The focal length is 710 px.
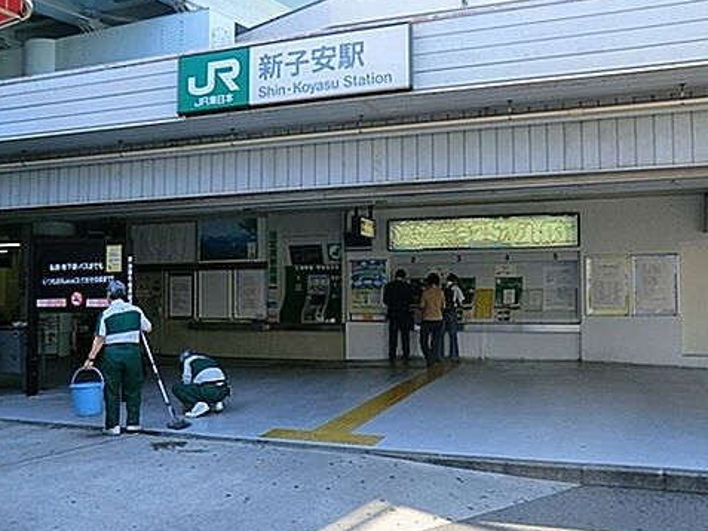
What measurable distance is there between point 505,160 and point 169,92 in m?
3.48

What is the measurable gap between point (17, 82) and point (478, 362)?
8169 mm

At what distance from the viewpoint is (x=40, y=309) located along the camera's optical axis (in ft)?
31.4

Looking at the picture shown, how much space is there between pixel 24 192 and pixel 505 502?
758cm

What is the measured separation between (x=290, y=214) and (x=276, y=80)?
276 inches

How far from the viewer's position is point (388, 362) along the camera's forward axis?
12611 millimetres

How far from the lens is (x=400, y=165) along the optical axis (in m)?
7.29

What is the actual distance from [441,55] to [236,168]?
288cm

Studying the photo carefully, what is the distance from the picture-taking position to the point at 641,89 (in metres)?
6.20

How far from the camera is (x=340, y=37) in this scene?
6.57 metres

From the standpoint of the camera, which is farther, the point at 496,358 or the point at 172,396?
the point at 496,358

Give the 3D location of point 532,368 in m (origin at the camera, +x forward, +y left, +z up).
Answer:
(11.36, -2.88, -1.67)

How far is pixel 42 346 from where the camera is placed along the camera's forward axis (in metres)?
10.8

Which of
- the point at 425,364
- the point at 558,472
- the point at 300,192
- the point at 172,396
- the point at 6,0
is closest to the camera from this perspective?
the point at 6,0

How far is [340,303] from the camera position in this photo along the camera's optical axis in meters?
13.4

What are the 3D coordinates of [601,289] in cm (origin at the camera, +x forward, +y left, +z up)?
(1174, -414, -41)

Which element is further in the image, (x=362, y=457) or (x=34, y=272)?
(x=34, y=272)

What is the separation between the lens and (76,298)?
367 inches

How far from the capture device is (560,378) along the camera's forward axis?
33.4ft

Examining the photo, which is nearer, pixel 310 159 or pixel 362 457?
pixel 362 457

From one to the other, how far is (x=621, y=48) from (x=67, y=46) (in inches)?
436

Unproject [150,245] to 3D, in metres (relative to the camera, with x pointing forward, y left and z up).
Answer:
(15.05, 4.27, 0.42)

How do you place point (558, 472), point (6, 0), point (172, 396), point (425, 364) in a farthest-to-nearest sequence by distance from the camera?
point (425, 364) → point (172, 396) → point (558, 472) → point (6, 0)
